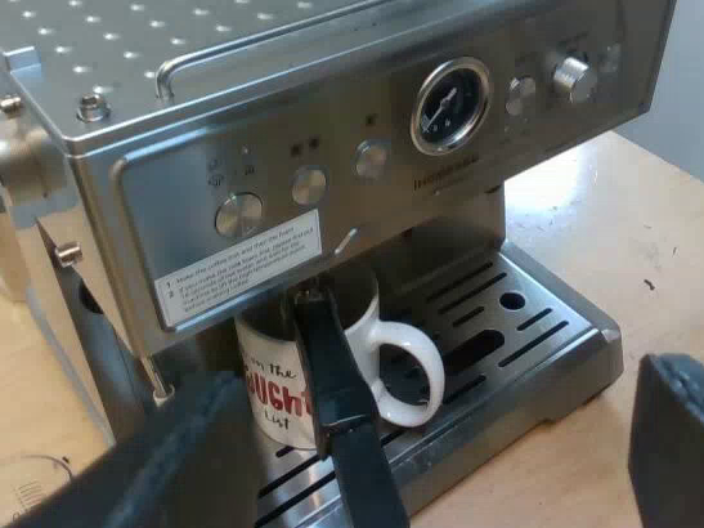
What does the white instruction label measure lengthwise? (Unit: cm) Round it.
Approx. 7 cm
